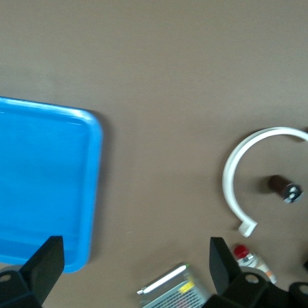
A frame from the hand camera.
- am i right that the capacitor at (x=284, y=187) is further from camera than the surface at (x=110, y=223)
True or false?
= False.
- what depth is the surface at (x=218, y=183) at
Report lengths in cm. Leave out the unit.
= 39.7
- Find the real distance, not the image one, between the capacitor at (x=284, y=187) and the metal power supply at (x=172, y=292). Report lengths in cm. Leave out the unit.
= 23.6
